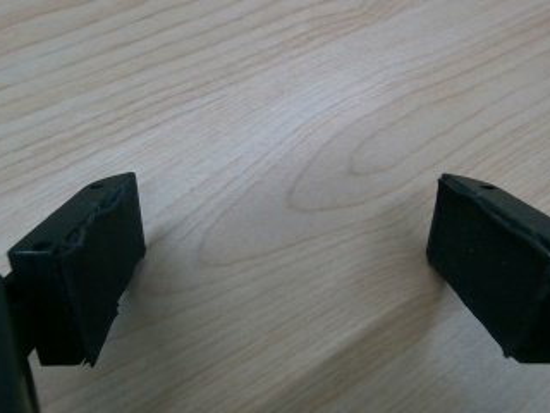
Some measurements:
**Question:** Estimate how far from the lens pixel x=382, y=315 is. Round it.
**Answer:** 10 cm

**Question:** Give me the depth of pixel x=262, y=233. Round it.
**Answer:** 10 cm

**Question:** What's the camera depth reading for pixel x=116, y=135? Round it.
**Answer:** 11 cm

**Question:** Depth reading at pixel x=471, y=74? Round it.
**Answer:** 13 cm

